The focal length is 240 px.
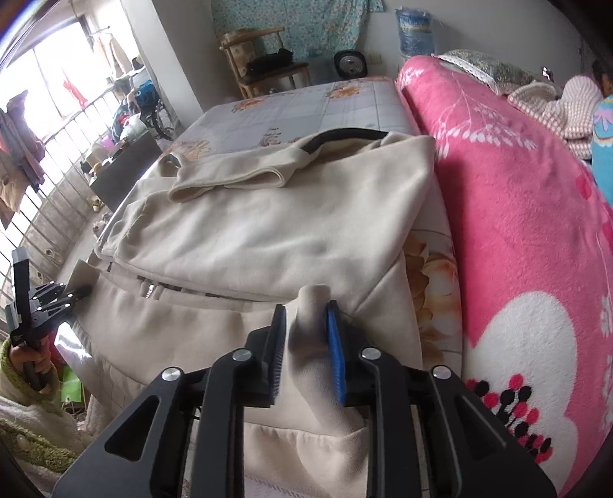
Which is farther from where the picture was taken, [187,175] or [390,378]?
[187,175]

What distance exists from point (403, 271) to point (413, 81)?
0.506 m

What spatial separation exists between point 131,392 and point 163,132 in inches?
84.38

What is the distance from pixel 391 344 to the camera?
4.57 inches

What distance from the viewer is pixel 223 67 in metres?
1.362

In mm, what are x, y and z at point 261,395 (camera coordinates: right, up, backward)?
(-13, -45, -64)

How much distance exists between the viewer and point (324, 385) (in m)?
0.102

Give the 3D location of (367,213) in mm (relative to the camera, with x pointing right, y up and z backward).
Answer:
(48, 30, -174)

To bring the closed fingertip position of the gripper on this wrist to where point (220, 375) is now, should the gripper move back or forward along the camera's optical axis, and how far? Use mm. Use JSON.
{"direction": "back", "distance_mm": 65}

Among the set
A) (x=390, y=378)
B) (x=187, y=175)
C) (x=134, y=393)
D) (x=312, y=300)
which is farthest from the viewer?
(x=187, y=175)

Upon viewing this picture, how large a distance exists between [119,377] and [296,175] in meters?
0.276

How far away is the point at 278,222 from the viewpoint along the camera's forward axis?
8.06 inches

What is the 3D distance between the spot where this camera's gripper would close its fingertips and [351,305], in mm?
27

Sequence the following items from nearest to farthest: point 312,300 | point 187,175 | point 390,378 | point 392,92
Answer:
point 390,378 → point 312,300 → point 187,175 → point 392,92

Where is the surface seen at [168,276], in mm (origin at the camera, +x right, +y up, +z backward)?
(-133, -22, -204)

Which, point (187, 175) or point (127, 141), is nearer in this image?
point (187, 175)

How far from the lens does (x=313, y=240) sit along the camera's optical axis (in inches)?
6.77

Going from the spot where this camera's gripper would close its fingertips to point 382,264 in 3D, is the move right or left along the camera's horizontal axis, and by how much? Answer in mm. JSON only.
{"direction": "right", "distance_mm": 47}

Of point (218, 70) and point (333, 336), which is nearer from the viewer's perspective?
point (333, 336)

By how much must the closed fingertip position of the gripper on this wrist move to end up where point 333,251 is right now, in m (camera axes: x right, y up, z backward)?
(0.019, 0.038, -0.028)

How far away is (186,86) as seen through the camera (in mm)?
1179

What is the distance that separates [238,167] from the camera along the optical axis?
26.0cm

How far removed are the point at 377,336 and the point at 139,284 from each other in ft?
0.822

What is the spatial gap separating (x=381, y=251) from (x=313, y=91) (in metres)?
0.510

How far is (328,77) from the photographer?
53.81 inches

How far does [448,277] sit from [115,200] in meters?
1.696

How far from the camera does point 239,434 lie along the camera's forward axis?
0.047m
